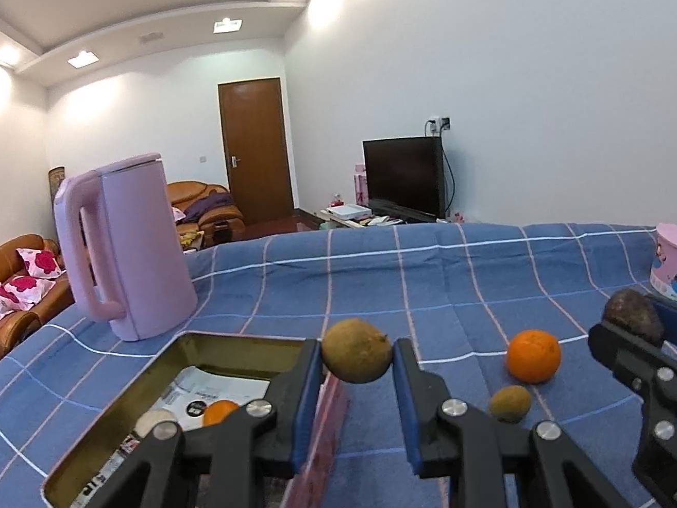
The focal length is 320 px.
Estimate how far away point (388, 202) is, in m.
2.04
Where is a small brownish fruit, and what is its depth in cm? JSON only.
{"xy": [510, 404], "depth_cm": 18.0}
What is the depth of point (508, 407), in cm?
17.9
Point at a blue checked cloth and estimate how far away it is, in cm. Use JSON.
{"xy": [417, 277], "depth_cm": 38.0}
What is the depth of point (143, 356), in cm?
28.5
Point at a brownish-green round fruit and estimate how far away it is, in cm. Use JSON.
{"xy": [356, 350], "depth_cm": 11.0}
